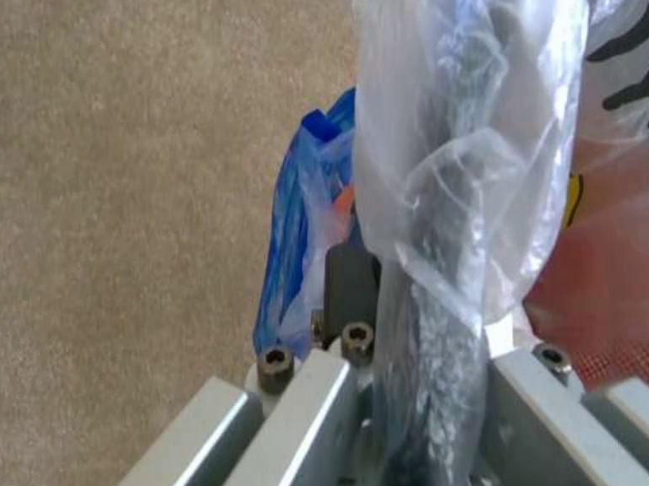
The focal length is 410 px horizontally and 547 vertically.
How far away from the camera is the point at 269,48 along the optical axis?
0.65 metres

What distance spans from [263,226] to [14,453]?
30.9 cm

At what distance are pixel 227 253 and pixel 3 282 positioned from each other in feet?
0.74

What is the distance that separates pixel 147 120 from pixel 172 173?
6.3 centimetres

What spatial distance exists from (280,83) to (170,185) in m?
0.21

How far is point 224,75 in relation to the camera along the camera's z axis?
601mm

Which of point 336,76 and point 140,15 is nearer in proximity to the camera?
point 140,15

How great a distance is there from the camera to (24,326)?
42.2 cm

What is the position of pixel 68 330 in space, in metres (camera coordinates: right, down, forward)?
(-0.264, 0.068, 0.436)

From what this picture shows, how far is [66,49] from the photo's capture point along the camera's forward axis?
519mm

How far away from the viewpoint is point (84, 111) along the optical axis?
507 millimetres

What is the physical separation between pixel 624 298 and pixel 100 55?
59.1 cm

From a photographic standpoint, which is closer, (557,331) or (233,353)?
(557,331)

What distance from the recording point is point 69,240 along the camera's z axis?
46.1 centimetres

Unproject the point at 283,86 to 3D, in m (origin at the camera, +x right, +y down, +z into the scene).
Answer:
(-0.062, -0.182, 0.639)

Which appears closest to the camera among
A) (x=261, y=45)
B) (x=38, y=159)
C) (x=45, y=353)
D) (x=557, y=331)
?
(x=557, y=331)

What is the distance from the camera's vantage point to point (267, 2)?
670mm

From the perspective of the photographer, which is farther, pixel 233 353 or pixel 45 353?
pixel 233 353

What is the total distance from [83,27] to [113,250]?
0.23 m

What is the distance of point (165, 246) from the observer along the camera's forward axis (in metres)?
0.50

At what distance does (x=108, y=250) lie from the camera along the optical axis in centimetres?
47.3

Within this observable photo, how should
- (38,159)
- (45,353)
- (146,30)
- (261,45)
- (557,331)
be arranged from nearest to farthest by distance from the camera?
(557,331), (45,353), (38,159), (146,30), (261,45)

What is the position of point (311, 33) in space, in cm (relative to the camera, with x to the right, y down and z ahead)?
(-2.1, -26.6, 69.3)
